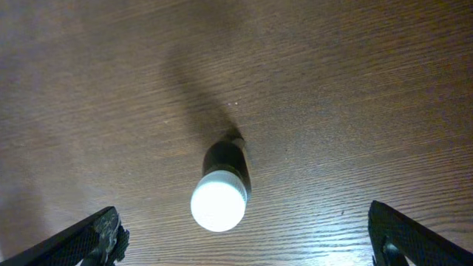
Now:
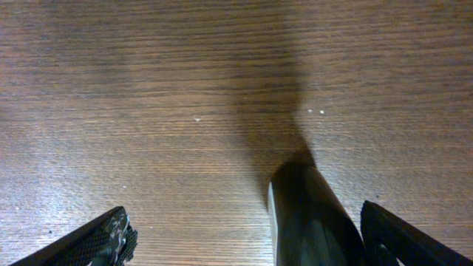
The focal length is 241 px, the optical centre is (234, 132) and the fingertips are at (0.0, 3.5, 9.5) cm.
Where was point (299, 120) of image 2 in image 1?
[225, 111]
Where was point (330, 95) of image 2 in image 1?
[238, 92]
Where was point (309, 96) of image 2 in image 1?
[226, 95]
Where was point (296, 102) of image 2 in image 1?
[220, 100]
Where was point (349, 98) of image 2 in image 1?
[250, 92]
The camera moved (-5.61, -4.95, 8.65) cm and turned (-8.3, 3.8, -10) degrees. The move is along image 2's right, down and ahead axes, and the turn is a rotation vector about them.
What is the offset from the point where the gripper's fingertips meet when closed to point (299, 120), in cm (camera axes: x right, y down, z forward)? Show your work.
Match in image 1: (225, 111)
Lens distortion: small
Without the rotation = (225, 111) rotated by (8.3, -3.8, 10) degrees = (216, 72)
Shift in x = 216 - 299 = -83 px
Pixels from centre = 216 - 234 = -18 px
Depth = (focal length * move right - pixels from centre * move ahead) / shift = (241 * (-5.61) - (-18) * 8.65) / (-83) = (-1352.01 - (-155.7)) / (-83) = -1196.31 / (-83) = 14.4 cm
Right of the camera = (x - centre x) * depth / focal length = (299 - 234) * 14.4 / 241 = 3.9 cm
Down from the camera = (y - centre y) * depth / focal length = (120 - 132) * 14.4 / 241 = -0.7 cm
From the fingertips = (right, down, depth) - fingertips = (3.9, -0.7, 14.4) - (0.0, 3.5, 9.5) = (3.9, -4.2, 4.9) cm
Between the fingers? no
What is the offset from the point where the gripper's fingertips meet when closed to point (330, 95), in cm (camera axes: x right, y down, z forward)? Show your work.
Match in image 1: (238, 92)
Lens distortion: small
Without the rotation = (238, 92) rotated by (8.3, -3.8, 10) degrees = (232, 55)
Shift in x = 232 - 330 = -98 px
Pixels from centre = 232 - 234 = -2 px
Depth = (focal length * move right - pixels from centre * move ahead) / shift = (241 * (-5.61) - (-2) * 8.65) / (-98) = (-1352.01 - (-17.3)) / (-98) = -1334.71 / (-98) = 13.6 cm
Right of the camera = (x - centre x) * depth / focal length = (330 - 234) * 13.6 / 241 = 5.4 cm
Down from the camera = (y - centre y) * depth / focal length = (95 - 132) * 13.6 / 241 = -2.1 cm
From the fingertips = (right, down, depth) - fingertips = (5.4, -2.1, 13.6) - (0.0, 3.5, 9.5) = (5.4, -5.6, 4.1) cm
Between the fingers? no
